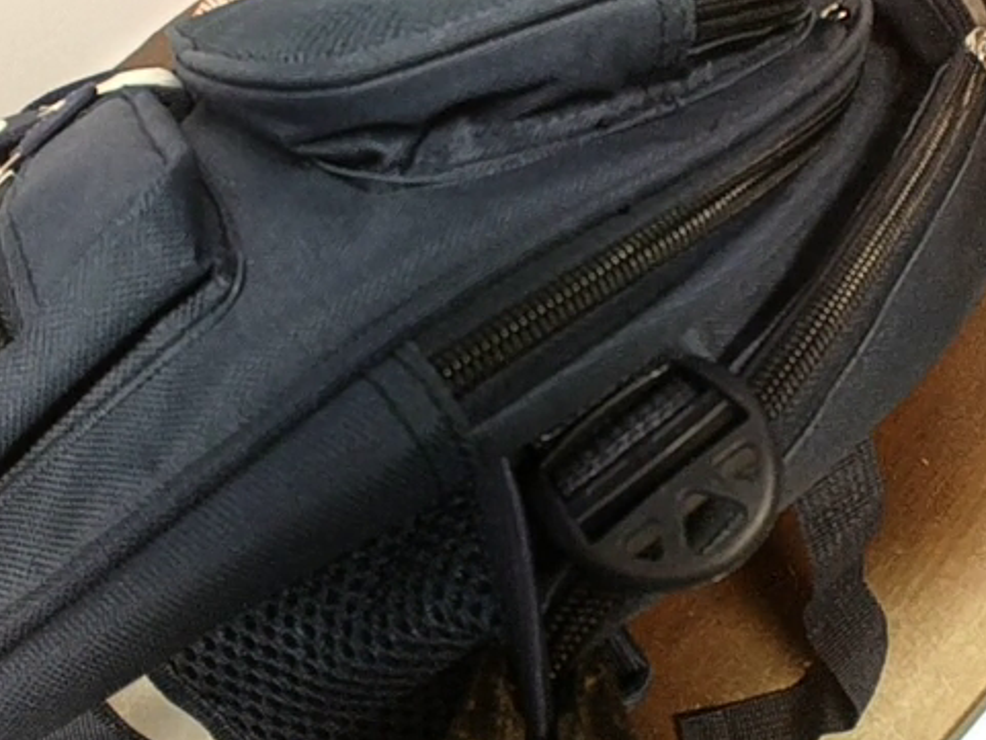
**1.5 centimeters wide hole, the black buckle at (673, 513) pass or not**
No

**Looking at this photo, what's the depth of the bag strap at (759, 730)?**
Roughly 18.9 centimeters

